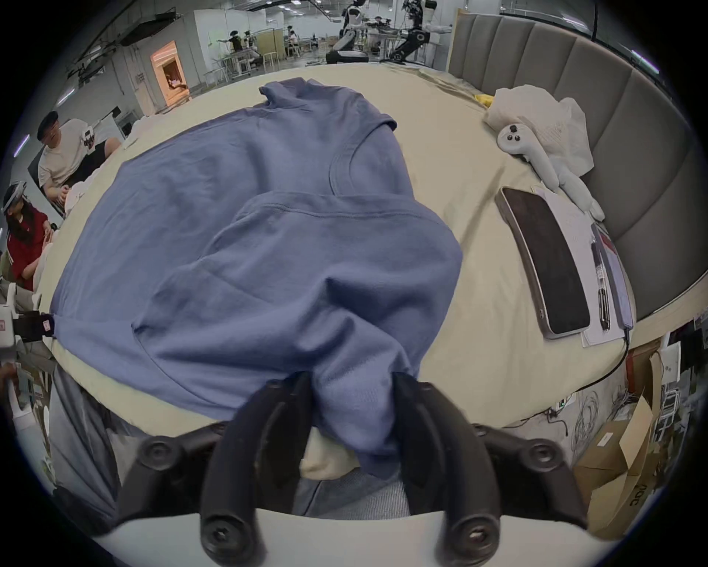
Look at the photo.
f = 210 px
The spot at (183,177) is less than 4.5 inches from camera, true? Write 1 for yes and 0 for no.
0
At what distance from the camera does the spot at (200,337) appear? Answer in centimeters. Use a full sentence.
The estimated depth of the spot at (200,337) from the camera is 10.5 centimeters.
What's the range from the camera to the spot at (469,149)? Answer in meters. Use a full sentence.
Along the camera's viewing axis, the spot at (469,149) is 0.217 meters out.
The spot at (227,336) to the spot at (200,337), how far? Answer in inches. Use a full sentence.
The estimated distance from the spot at (200,337) to the spot at (227,336) is 0.9 inches.
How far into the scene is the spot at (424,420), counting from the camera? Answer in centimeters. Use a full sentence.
The spot at (424,420) sits 6.6 centimeters from the camera.
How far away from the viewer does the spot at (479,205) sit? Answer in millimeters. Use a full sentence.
The distance between the lens and the spot at (479,205) is 168 millimeters.
